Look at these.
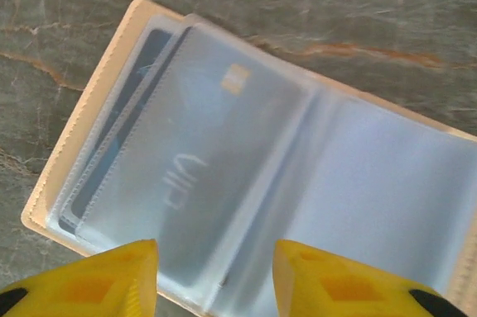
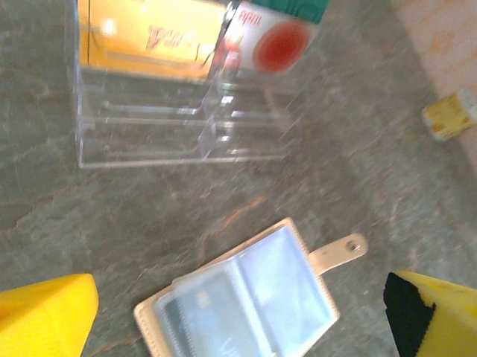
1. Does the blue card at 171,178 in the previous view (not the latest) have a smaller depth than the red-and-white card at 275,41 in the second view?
Yes.
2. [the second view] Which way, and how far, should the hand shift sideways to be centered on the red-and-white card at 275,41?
Right by 31 mm.
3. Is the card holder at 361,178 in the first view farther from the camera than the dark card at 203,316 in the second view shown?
No.
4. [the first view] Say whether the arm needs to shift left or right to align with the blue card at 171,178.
Left.
